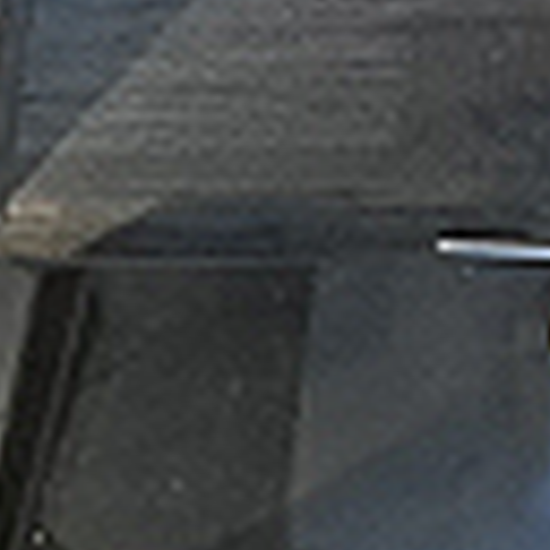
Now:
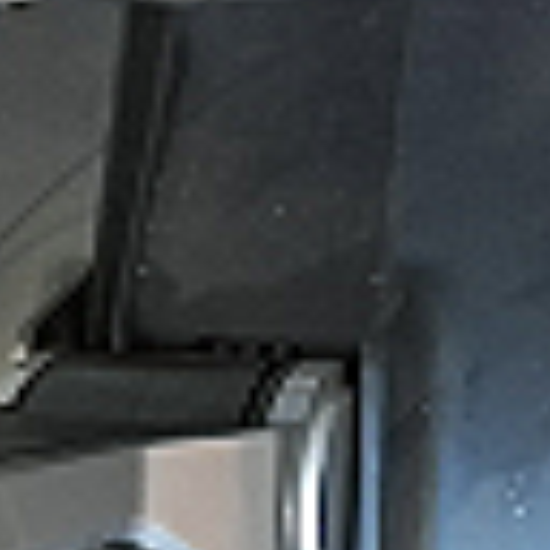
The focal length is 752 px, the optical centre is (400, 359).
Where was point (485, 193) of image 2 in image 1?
[380, 488]
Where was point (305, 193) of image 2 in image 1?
[206, 466]
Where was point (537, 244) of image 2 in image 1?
[429, 543]
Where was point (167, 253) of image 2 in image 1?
[62, 522]
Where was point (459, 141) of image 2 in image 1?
[356, 434]
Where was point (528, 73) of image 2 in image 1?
[422, 371]
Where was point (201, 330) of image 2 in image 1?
out of view
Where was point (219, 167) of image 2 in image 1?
[121, 434]
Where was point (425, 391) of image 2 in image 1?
out of view
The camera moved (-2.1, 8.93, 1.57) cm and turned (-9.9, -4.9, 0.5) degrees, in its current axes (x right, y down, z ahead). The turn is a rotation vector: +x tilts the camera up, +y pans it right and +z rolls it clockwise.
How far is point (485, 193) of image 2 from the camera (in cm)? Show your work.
In image 1: (380, 488)
Lens distortion: small
Corrected for the turn = (380, 488) rotated by (9.9, 4.9, -0.5) degrees = (445, 357)
Disparity in y = 357 - 193 = 164 px
Pixels from centre = 357 - 359 = -2 px
Depth = (focal length * move down - pixels from centre * move ahead) / disparity = (752 * 8.93 - (-2) * 1.57) / 164 = (6715.36 - (-3.14)) / 164 = 6718.5 / 164 = 41.0 cm
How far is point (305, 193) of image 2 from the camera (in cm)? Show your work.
In image 1: (206, 466)
Lens distortion: small
Corrected for the turn = (206, 466) rotated by (9.9, 4.9, -0.5) degrees = (275, 336)
Disparity in y = 336 - 193 = 143 px
Pixels from centre = 336 - 359 = -23 px
Depth = (focal length * move down - pixels from centre * move ahead) / disparity = (752 * 8.93 - (-23) * 1.57) / 143 = (6715.36 - (-36.11)) / 143 = 6751.47 / 143 = 47.2 cm
